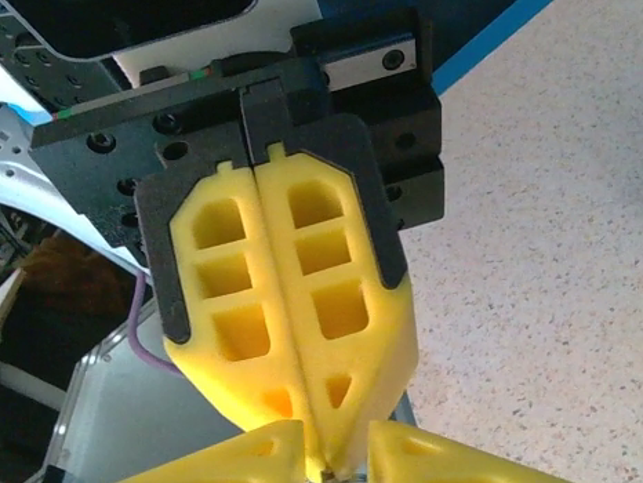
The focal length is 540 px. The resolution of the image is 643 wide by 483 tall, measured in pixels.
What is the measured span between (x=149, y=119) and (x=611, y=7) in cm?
53.8

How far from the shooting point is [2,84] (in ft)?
0.888

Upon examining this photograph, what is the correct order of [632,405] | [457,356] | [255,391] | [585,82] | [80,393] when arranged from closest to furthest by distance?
[255,391] → [632,405] → [457,356] → [585,82] → [80,393]

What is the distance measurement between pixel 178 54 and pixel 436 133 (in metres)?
0.072

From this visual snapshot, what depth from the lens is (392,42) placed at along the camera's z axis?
0.137m

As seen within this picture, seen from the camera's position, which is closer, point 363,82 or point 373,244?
point 373,244

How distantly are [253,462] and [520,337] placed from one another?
33.0cm

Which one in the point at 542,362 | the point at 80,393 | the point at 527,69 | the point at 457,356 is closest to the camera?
the point at 542,362

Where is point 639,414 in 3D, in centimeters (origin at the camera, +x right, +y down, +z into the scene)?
(17.2, 9.4, 28.7)

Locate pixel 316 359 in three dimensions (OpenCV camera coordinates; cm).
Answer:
(-0.1, 2.2, 10.3)

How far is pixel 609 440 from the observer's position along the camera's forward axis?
289mm

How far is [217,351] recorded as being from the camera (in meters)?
0.104

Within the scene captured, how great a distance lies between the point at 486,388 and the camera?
1.189 ft

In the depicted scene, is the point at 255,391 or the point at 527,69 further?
the point at 527,69

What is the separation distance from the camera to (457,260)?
457mm

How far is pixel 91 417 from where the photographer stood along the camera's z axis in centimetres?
79.3

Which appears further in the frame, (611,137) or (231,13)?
(611,137)

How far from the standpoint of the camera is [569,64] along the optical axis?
1.667 ft

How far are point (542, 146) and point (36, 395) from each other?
207.8 centimetres

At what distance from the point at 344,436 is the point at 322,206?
0.158 ft

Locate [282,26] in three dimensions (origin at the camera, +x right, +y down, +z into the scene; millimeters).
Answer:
(-10, -55, 138)

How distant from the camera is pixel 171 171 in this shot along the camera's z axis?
0.119m

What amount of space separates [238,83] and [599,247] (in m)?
0.320
